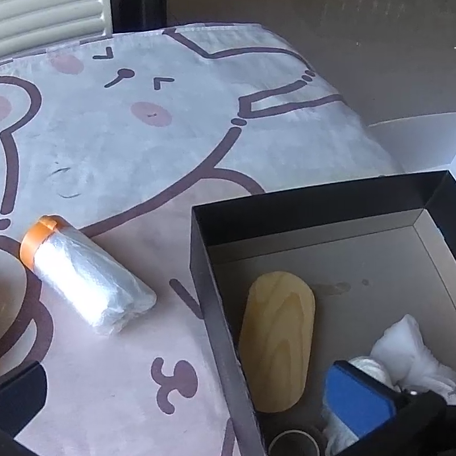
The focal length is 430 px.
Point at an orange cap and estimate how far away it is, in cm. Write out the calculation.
Pixel: (46, 224)
Endpoints: (20, 260), (57, 215)
Span in the image = sqrt((57 - 20)^2 + (260 - 215)^2) = 58 px
True span: about 3.9 cm
Distance from the camera = focal length * true span / span in the image = 430 * 3.9 / 58 = 28.9 cm
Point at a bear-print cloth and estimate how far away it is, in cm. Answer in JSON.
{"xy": [112, 134], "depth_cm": 37.4}
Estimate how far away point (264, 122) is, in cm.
38.3
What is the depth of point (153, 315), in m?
0.281
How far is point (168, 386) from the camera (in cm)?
25.7
